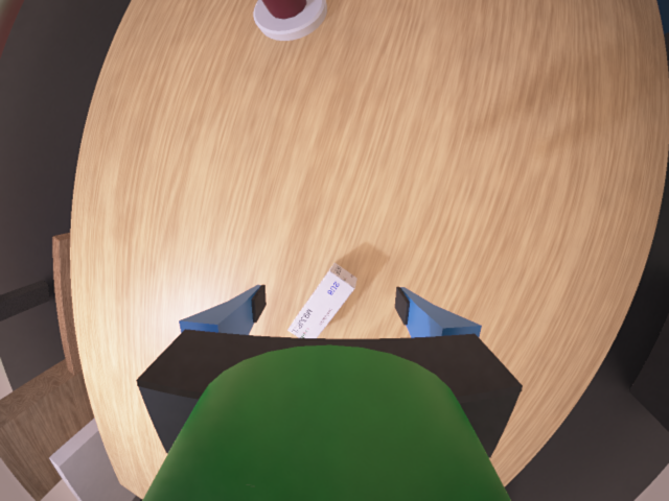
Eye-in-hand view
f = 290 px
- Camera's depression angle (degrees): 77
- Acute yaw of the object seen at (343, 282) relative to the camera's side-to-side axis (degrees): 56
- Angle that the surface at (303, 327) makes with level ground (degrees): 0
